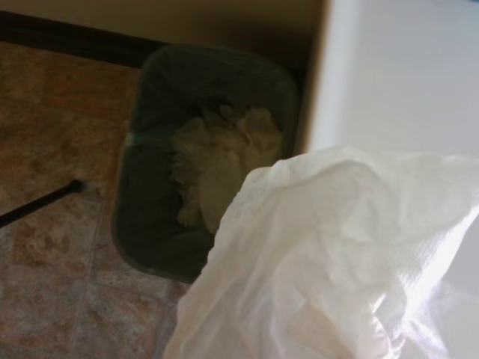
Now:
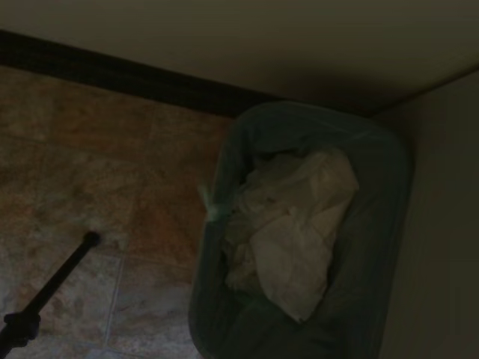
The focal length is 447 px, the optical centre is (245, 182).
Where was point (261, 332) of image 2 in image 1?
[187, 249]
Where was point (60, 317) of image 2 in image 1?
[50, 251]
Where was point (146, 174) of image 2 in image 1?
[122, 131]
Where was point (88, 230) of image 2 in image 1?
[74, 179]
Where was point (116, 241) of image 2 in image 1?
[97, 189]
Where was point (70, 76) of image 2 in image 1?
[60, 47]
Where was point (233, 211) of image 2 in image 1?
[175, 152]
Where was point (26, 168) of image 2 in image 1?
[24, 126]
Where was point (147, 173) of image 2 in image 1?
[123, 130]
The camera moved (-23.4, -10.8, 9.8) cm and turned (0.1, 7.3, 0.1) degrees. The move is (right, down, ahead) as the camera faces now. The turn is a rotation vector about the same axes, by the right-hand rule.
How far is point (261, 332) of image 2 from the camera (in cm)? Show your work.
Match in image 1: (187, 249)
Lens distortion: small
With the camera's turn undone = (187, 249) rotated by (-0.1, -7.3, -0.1) degrees = (128, 252)
Disparity in x = 128 - 261 = -133 px
Pixels from centre = 128 - 245 = -117 px
Depth = (focal length * move right - pixels from centre * move ahead) / disparity = (447 * (-23.4) - (-117) * 9.8) / (-133) = (-10459.8 - (-1146.6)) / (-133) = -9313.2 / (-133) = 70.0 cm
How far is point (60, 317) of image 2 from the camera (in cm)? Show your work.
Match in image 1: (50, 251)
Lens distortion: small
With the camera's turn undone = (50, 251) rotated by (-0.1, -7.3, -0.1) degrees = (-22, 257)
Disparity in x = -22 - 60 = -82 px
Pixels from centre = -22 - 245 = -267 px
Depth = (focal length * move right - pixels from centre * move ahead) / disparity = (447 * (-23.4) - (-267) * 9.8) / (-82) = (-10459.8 - (-2616.6)) / (-82) = -7843.2 / (-82) = 95.6 cm
